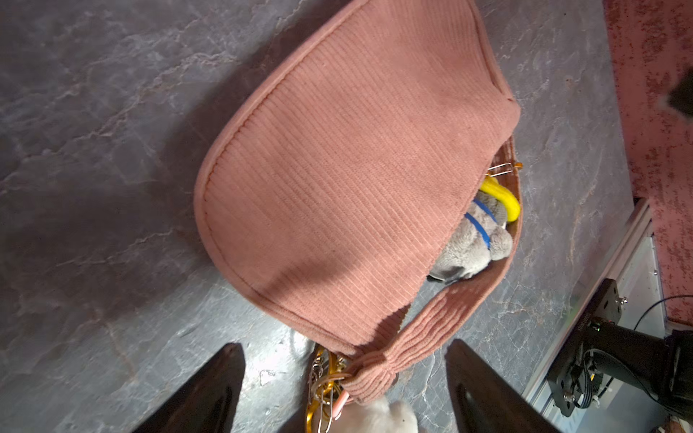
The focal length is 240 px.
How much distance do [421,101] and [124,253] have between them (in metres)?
0.18

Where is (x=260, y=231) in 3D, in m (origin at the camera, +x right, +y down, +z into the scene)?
(-0.041, 0.008, 0.121)

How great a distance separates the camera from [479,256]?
0.504ft

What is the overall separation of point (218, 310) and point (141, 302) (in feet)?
0.12

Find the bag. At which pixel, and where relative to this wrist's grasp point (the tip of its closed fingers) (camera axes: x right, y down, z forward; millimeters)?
(356, 179), offset (7, -68, 39)

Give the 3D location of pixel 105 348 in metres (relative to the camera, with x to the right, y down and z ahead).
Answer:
(-0.115, 0.060, 0.117)

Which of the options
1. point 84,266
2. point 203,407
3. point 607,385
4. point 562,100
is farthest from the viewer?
point 607,385

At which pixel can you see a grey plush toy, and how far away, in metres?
(473, 244), 0.153 metres

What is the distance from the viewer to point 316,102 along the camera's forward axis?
0.13 metres

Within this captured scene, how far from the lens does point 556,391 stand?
304 millimetres

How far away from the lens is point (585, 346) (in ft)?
1.05

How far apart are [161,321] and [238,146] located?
9.4cm

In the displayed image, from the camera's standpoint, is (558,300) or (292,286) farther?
(558,300)

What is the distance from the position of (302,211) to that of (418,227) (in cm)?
6.9

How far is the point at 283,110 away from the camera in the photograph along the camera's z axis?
0.12 meters

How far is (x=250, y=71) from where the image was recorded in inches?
5.67

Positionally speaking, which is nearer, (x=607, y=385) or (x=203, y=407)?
(x=203, y=407)

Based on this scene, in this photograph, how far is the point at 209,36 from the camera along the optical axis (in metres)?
0.13

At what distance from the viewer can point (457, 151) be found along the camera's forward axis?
6.24 inches
